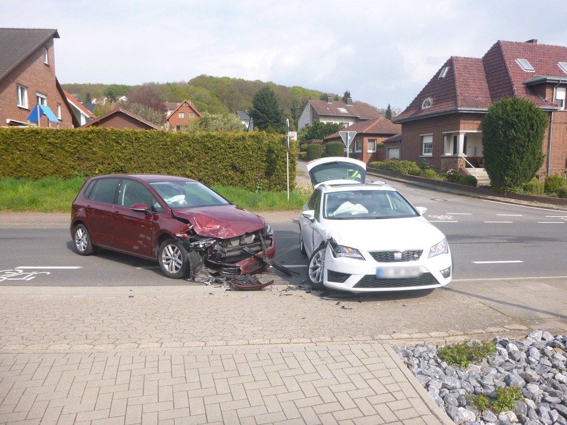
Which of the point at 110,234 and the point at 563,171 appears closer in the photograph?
the point at 110,234

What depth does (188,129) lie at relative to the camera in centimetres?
3791

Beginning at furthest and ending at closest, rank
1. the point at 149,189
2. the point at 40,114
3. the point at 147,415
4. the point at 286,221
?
the point at 40,114
the point at 286,221
the point at 149,189
the point at 147,415

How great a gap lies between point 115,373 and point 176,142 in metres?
16.5

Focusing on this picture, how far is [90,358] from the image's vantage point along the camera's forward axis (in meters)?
4.30

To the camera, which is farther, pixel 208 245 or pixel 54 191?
pixel 54 191

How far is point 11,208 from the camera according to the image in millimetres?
16766

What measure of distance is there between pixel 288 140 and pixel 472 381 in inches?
581

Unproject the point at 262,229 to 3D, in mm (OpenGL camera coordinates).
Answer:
(-342, -279, -7691)

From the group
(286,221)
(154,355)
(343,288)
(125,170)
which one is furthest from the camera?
(125,170)

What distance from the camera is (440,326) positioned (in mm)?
5371

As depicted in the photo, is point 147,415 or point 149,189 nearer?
point 147,415

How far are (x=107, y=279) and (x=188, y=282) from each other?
143cm

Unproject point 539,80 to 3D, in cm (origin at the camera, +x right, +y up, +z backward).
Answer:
(1648, 852, -2975)

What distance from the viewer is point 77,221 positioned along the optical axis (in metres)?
9.36

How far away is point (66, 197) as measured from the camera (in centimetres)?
1769

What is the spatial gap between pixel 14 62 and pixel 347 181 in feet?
81.1

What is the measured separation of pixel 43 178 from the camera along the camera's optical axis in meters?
19.1

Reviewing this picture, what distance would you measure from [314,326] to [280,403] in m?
1.75

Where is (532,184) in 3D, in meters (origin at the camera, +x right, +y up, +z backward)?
(12.43, 1.40, -23.12)

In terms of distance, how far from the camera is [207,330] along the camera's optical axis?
5.06 meters

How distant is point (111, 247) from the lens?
856 centimetres

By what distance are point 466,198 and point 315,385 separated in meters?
22.6
